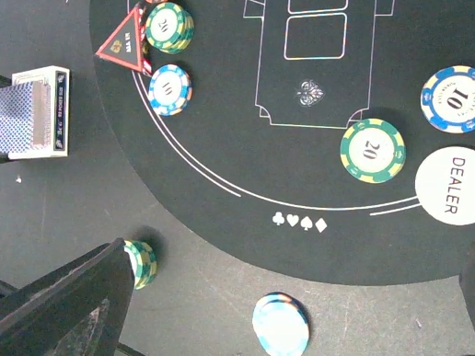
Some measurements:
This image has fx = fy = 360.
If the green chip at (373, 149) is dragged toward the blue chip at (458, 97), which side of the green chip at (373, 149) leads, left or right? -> right
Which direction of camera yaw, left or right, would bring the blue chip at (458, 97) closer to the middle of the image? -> right
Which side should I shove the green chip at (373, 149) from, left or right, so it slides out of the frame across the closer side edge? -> left
